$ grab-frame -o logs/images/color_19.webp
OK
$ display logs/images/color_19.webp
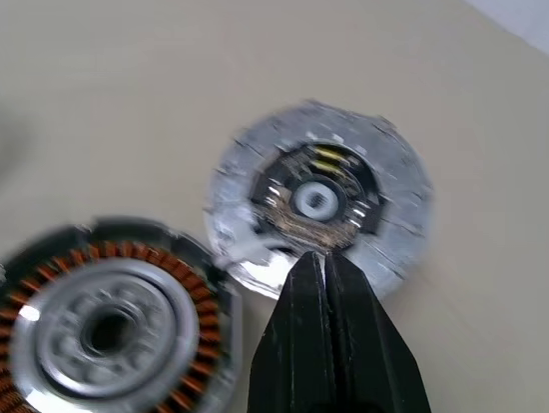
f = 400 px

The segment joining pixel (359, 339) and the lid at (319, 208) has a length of 0.079 m.
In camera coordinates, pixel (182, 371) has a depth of 0.117 m.
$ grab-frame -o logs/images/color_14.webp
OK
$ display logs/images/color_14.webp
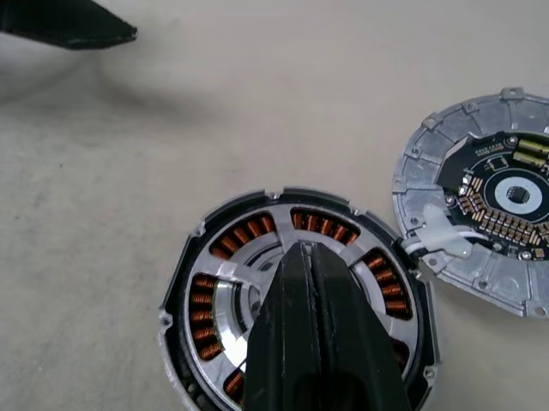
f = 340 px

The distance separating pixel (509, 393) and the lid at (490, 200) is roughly 0.059 m.
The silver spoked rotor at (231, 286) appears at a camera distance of 0.103 m.
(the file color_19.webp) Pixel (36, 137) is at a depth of 0.180 m.
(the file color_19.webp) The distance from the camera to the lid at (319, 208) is 0.142 m.
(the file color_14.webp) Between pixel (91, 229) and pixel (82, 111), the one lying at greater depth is pixel (82, 111).
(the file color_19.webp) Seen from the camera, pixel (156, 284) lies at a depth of 0.130 m.
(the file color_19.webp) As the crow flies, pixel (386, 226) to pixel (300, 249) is 0.031 m.
